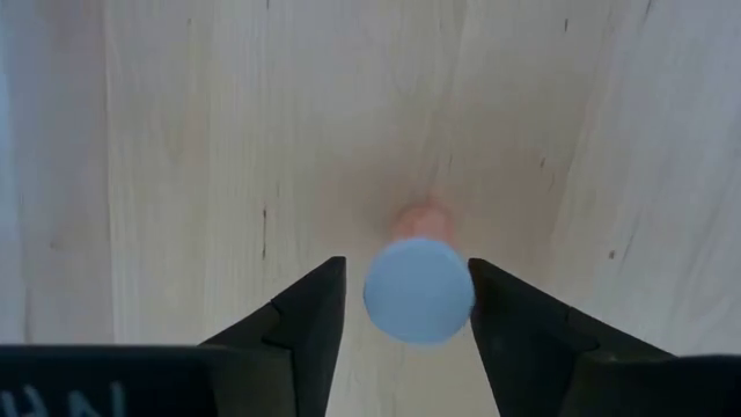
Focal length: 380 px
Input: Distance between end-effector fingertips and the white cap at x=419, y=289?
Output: The gap is 2 centimetres.
